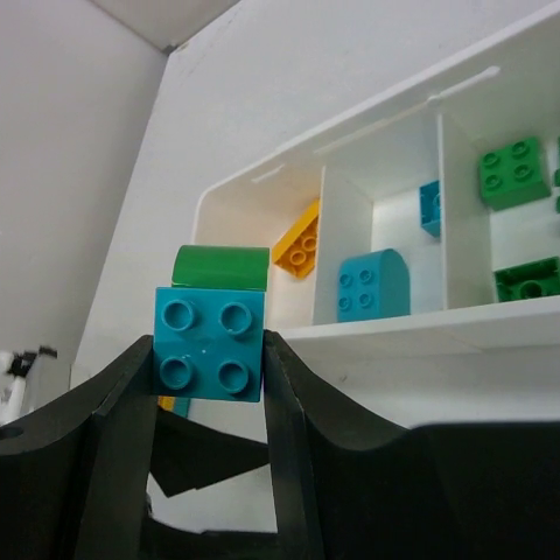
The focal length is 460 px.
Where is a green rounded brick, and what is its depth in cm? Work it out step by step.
Pixel: (203, 265)
Endpoints: (173, 265), (268, 269)
Size in the image = √((268 − 173)² + (269 − 265)²) = 95 px
Real size ≈ 3.1 cm
Depth = focal length × real size / size in the image = 460 × 3.1 / 95 = 15.0 cm
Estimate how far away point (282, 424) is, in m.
0.089
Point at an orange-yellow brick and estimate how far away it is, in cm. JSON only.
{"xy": [293, 253], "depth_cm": 38.0}
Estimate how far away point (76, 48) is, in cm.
82.2
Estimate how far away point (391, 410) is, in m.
0.304
